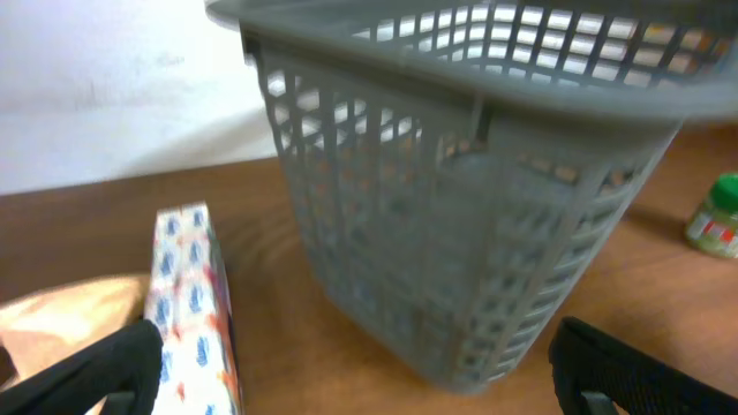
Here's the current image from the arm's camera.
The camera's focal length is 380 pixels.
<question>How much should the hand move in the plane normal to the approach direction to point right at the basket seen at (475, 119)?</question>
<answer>right 3.8 cm / up 4.2 cm</answer>
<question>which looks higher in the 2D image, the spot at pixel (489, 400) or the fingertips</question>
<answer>the fingertips</answer>
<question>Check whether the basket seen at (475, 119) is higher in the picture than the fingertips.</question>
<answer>yes</answer>
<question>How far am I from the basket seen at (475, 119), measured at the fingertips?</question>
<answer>8.5 cm</answer>
